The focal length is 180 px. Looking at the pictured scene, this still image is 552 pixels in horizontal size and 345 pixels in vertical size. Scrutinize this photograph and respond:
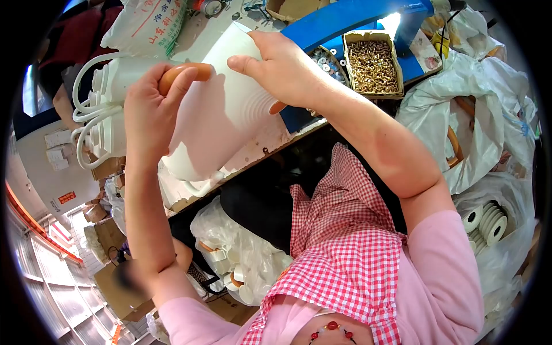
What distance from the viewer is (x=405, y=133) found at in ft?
0.542

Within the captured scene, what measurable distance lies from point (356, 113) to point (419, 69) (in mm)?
284

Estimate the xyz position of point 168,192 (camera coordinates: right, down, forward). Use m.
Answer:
(-0.559, 0.068, 0.797)

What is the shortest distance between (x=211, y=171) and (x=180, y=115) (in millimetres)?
141

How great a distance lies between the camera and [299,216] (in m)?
0.507

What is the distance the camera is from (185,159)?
0.918 ft

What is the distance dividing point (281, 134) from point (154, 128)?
1.032 feet

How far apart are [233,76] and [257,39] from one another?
0.057 metres

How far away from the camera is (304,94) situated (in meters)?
0.150

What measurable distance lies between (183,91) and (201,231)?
636mm

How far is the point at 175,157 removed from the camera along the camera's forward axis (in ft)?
0.925

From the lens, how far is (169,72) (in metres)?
0.143

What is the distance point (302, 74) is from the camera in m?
0.142

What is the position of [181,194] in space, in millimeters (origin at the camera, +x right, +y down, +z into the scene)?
(-426, 68, 716)

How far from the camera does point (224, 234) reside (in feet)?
2.033

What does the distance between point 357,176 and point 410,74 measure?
292 mm

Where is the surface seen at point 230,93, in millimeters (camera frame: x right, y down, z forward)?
(-58, -109, 201)

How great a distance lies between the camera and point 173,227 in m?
0.929
